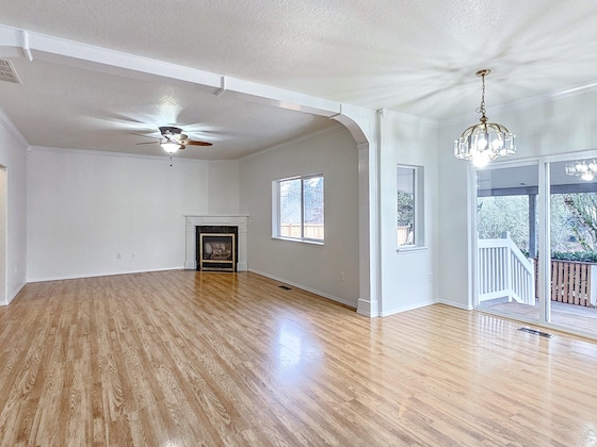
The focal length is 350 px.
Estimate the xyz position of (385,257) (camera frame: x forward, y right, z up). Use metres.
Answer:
(4.60, 1.16, -0.44)

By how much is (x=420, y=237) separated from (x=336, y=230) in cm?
126

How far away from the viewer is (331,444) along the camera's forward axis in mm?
2070

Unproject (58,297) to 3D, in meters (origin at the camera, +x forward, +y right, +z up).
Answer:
(5.63, -3.82, -1.17)

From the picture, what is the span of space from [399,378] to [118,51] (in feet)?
11.5

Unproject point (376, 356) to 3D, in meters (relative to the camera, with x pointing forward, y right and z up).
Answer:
(3.31, 0.74, -1.25)

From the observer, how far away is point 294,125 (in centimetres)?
523

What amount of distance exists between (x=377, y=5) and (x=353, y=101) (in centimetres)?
197

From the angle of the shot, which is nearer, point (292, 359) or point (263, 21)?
point (263, 21)

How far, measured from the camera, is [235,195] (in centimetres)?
878

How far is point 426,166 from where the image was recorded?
5050mm

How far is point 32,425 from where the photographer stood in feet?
7.50

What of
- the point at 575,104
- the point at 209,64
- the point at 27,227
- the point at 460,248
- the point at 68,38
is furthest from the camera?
the point at 27,227

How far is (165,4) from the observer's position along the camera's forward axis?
7.17ft

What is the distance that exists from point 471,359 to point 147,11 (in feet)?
12.6

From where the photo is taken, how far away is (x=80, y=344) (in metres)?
3.65

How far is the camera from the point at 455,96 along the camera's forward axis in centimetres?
389

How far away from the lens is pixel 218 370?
9.92ft

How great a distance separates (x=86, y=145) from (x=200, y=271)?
11.3 feet

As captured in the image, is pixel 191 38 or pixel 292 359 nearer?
pixel 191 38

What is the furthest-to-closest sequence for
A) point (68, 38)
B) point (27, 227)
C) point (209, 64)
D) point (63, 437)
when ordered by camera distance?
point (27, 227) → point (209, 64) → point (68, 38) → point (63, 437)

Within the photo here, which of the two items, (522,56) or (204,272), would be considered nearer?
(522,56)

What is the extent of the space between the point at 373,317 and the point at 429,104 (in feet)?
9.18
